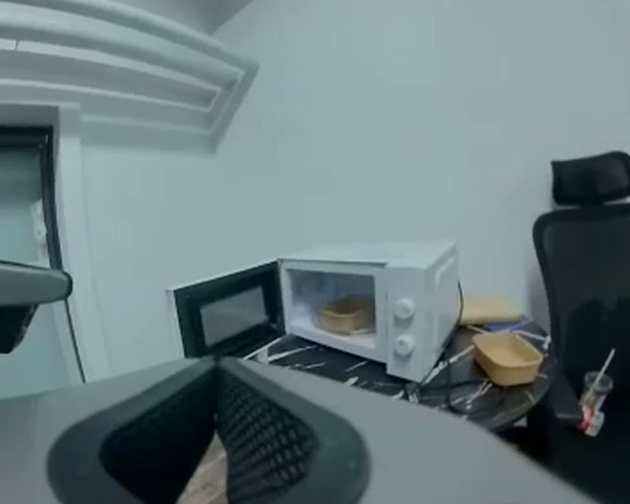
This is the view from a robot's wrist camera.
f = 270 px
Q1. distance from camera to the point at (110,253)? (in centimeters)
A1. The camera is 106.4 centimeters from the point at (110,253).

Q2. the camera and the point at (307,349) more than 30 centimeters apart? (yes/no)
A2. yes

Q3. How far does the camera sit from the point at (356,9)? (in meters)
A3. It's roughly 1.024 meters from the lens.

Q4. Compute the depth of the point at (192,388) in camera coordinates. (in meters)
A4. Around 0.089 meters.

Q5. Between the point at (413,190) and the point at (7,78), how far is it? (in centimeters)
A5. That's roughly 193.0 centimeters.

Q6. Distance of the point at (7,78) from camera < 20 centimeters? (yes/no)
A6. no

